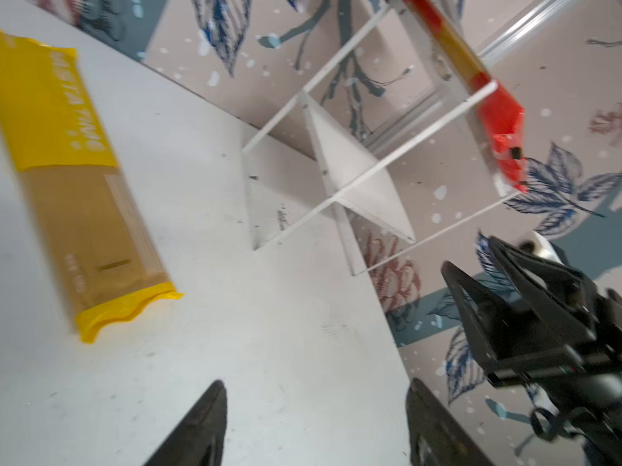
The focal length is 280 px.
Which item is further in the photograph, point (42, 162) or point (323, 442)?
point (323, 442)

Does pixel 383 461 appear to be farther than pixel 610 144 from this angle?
No

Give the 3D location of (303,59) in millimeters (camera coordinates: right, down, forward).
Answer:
(-16, -332, 571)

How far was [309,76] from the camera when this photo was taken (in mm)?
608

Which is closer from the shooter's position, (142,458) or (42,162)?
(142,458)

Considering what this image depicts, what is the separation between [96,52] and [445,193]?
712 mm

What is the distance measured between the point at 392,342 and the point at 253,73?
0.619 m

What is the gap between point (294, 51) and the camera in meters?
0.550

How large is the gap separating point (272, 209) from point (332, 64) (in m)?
0.248

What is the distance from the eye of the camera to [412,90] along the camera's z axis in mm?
721

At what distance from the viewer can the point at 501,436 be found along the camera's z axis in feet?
1.886

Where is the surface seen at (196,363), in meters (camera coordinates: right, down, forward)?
(-0.120, 0.129, 0.300)

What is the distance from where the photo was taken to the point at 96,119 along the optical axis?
31.2 centimetres

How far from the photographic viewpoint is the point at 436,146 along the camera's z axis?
0.720m

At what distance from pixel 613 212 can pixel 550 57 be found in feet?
1.087

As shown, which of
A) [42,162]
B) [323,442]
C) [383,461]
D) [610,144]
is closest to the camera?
[42,162]

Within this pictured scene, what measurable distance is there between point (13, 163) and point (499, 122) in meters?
0.451

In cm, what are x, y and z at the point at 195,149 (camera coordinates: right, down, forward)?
(-18.2, -12.4, 44.5)

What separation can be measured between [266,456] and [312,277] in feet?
0.890

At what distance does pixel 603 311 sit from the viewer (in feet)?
0.645

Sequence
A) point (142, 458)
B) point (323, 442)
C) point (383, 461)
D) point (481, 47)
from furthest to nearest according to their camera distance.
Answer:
point (481, 47)
point (383, 461)
point (323, 442)
point (142, 458)

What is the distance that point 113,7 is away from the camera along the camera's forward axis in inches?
15.91

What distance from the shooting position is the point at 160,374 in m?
0.270
